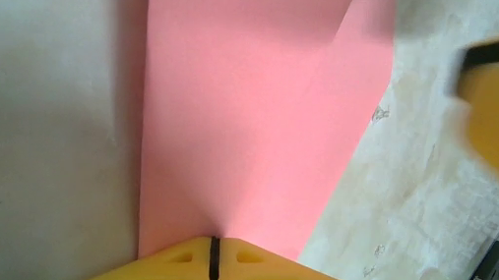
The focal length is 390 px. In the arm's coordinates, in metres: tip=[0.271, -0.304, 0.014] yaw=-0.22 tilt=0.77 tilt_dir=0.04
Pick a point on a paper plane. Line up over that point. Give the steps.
Paper plane: pixel (257, 73)
Where the gripper would land: (208, 252)
Error right in the picture ≈ 0.014 m
Error up in the picture ≈ 0.044 m
Picture right, in the arm's axes = (cos(yaw), sin(yaw)) = (cos(-0.22), sin(-0.22)) = (0.976, -0.218)
Picture up, in the arm's axes = (-sin(yaw), cos(yaw)) = (0.218, 0.976)
Move = error right × picture right + error up × picture up = 0.014 × (0.976, -0.218) + 0.044 × (0.218, 0.976) = (0.023, 0.040) m
Target = tip + move = (0.271, -0.304) + (0.023, 0.040) = (0.294, -0.264) m
Length of the move = √(0.023² + 0.040²) = 0.046 m
Already lined up (within 0.02 m)? 0.046 ≥ 0.02, so no
